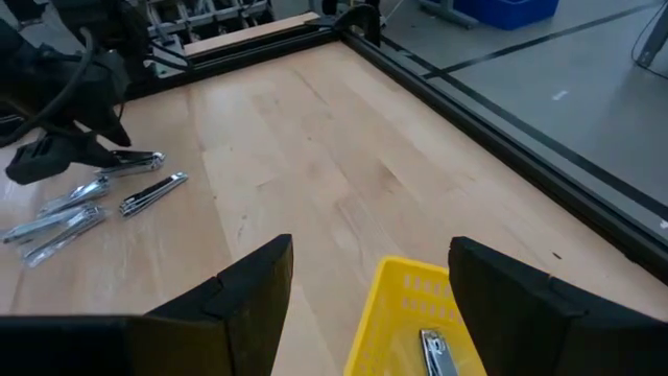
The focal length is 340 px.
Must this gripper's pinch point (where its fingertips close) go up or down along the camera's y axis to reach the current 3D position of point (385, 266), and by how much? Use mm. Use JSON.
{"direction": "down", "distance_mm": 34}

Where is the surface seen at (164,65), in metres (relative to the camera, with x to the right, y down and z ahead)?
(-0.291, -0.211, 0.568)

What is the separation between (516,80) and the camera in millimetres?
2088

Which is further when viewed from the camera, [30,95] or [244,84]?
[244,84]

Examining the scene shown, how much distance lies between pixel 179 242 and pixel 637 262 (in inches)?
16.03

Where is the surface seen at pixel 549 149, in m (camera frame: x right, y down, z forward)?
(1.034, -0.192, 1.620)

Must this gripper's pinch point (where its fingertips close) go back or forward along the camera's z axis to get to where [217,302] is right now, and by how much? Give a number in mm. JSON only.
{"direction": "back", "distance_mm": 47}

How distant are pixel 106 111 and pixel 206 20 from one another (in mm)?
1862

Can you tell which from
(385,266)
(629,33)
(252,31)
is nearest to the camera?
(385,266)

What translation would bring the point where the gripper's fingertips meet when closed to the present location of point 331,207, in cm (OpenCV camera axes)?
(-1.5, 0.0, 24.0)

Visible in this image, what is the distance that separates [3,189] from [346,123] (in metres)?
0.438

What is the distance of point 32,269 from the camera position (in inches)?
12.85

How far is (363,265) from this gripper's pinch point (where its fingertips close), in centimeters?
19.4

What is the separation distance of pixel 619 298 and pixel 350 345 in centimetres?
20.9

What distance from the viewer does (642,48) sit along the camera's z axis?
7.106 feet

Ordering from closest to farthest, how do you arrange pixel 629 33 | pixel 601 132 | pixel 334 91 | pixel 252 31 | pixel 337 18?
pixel 334 91
pixel 337 18
pixel 252 31
pixel 601 132
pixel 629 33

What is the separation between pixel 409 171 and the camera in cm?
37.4

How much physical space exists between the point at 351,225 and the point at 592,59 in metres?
2.637

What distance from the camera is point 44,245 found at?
340 mm

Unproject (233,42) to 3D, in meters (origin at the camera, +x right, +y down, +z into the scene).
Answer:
(-0.204, -0.292, 0.666)

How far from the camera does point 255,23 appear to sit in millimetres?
2058

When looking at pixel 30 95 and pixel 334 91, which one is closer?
pixel 30 95

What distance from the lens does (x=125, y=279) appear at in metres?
0.310

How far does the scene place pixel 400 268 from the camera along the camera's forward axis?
9.06 inches

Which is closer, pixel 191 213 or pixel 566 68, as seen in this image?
pixel 191 213

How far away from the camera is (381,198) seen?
0.351m

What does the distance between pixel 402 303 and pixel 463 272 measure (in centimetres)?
16.5
